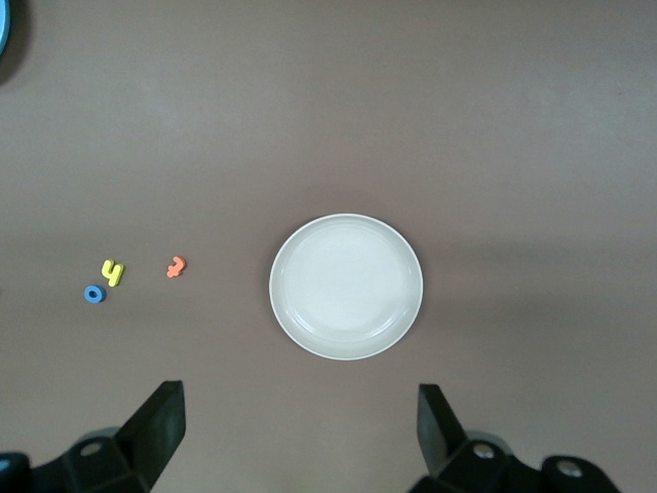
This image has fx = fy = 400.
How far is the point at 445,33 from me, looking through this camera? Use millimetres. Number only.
469

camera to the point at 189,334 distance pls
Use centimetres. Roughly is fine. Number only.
56

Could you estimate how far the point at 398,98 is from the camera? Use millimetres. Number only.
486

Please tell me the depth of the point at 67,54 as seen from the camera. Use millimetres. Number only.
489

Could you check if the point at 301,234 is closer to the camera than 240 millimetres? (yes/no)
No.

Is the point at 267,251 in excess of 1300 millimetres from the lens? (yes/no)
No.

